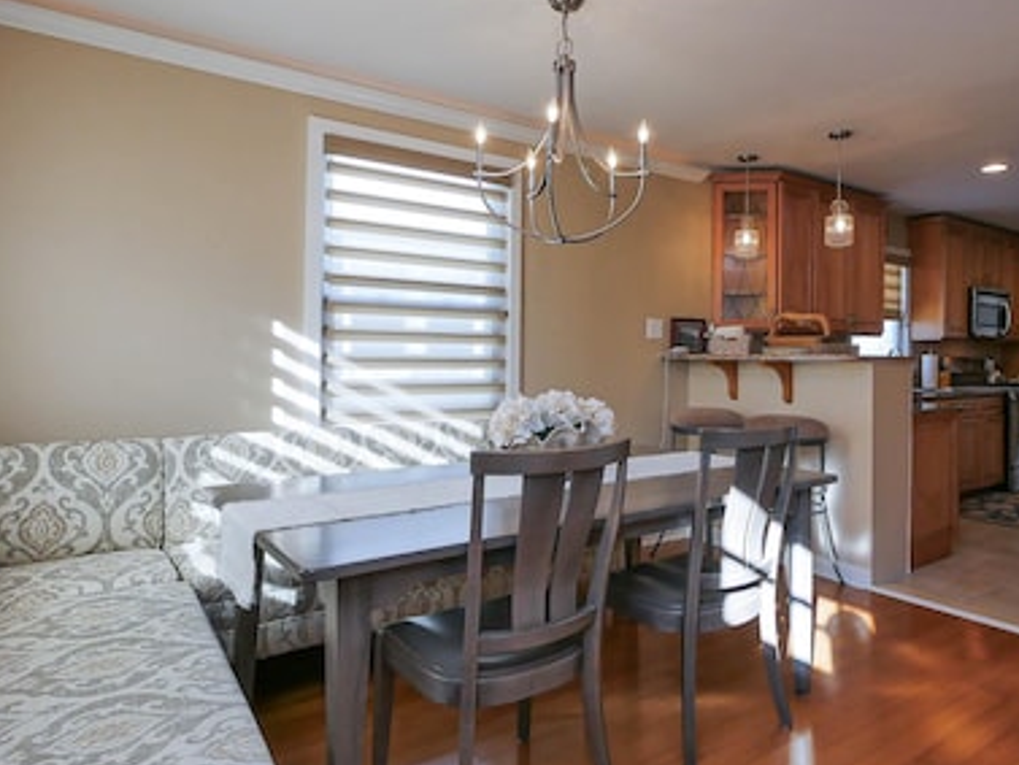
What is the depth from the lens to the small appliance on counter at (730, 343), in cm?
434.8
